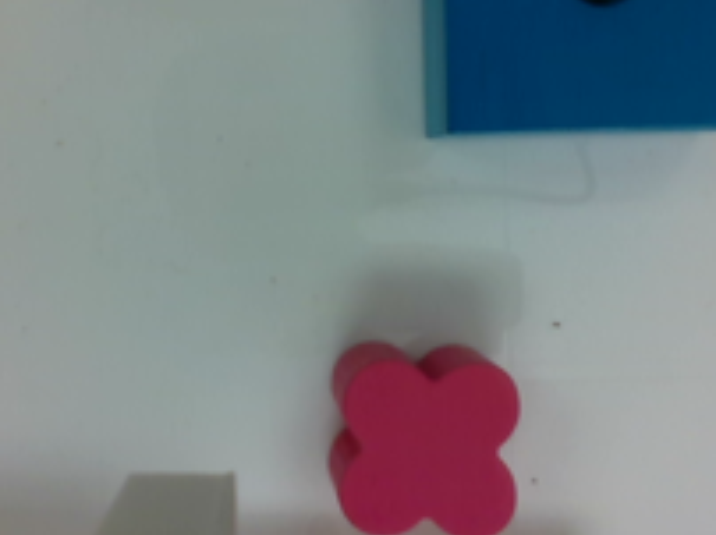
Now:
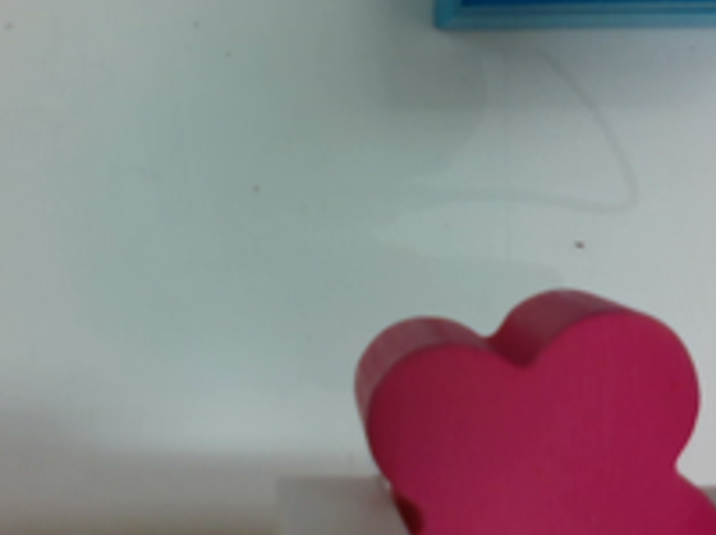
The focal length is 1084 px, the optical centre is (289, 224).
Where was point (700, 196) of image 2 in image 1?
[660, 283]
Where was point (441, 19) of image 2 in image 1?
[431, 133]
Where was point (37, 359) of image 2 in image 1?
[83, 434]
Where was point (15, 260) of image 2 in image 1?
[64, 348]
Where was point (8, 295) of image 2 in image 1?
[58, 379]
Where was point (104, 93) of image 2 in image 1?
[140, 201]
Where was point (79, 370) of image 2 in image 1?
[120, 443]
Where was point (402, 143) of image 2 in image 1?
[399, 240]
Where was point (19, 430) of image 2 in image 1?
[68, 497]
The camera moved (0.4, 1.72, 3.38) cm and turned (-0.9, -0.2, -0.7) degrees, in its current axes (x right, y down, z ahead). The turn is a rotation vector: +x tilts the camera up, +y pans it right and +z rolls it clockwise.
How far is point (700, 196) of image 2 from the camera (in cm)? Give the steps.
In image 1: (660, 283)
Lens distortion: small
Corrected for the turn = (660, 283) rotated by (0.9, 0.2, 0.7) degrees = (663, 271)
Parallax in y = 271 − 196 = 75 px
Pixels from centre = 271 − 224 = 47 px
Depth = (focal length × move down − pixels from centre × move ahead) ÷ parallax = (1084 × 1.72 − 47 × 3.38) ÷ 75 = (1864.48 − 158.86) ÷ 75 = 1705.62 ÷ 75 = 22.7 cm
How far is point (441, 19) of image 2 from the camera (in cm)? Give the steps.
In image 1: (431, 133)
Lens distortion: small
Corrected for the turn = (431, 133) rotated by (0.9, 0.2, 0.7) degrees = (436, 118)
Parallax in y = 118 − 19 = 99 px
Pixels from centre = 118 − 224 = -106 px
Depth = (focal length × move down − pixels from centre × move ahead) ÷ parallax = (1084 × 1.72 − (-106) × 3.38) ÷ 99 = (1864.48 − (-358.28)) ÷ 99 = 2222.76 ÷ 99 = 22.5 cm
